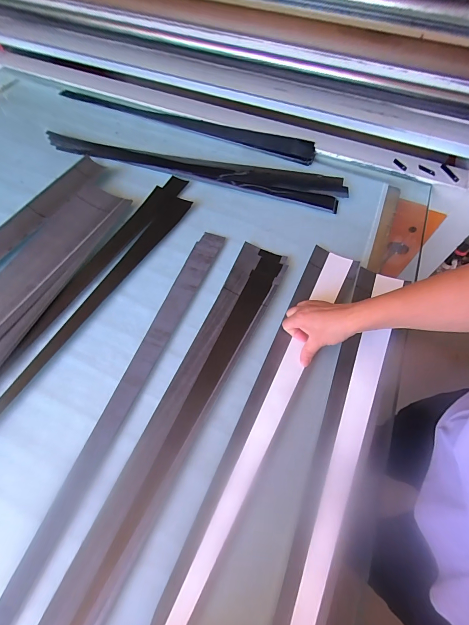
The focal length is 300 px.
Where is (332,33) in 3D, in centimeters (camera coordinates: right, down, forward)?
(22.6, -64.5, 70.3)

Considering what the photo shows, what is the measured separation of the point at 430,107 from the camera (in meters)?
0.660

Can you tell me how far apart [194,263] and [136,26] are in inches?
27.32

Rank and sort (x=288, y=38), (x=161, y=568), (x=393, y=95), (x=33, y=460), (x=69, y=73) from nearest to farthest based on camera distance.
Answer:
(x=161, y=568)
(x=33, y=460)
(x=393, y=95)
(x=288, y=38)
(x=69, y=73)

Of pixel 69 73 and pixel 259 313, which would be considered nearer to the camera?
pixel 259 313

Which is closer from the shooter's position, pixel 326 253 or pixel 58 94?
pixel 326 253

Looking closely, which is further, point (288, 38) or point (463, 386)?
point (288, 38)

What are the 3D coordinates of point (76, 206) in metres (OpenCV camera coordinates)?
(-0.354, -0.238, 0.682)

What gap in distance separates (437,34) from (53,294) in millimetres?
1452

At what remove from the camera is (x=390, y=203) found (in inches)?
32.31

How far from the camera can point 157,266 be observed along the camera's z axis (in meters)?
0.621

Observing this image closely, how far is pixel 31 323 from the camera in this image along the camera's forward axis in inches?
21.77

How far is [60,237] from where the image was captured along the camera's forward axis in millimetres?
642

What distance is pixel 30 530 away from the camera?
40.0 cm

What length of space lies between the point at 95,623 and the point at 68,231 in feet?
2.105

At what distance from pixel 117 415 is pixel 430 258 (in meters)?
0.958

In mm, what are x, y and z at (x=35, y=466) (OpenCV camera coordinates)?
(-288, 223, 441)

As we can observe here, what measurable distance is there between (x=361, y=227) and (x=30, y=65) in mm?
1321

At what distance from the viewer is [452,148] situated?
28.26 inches

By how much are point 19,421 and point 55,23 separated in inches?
43.42

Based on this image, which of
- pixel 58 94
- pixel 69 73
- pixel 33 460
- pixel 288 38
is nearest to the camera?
pixel 33 460

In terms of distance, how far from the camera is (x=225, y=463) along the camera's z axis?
17.73 inches

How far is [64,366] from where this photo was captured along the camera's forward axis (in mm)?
516
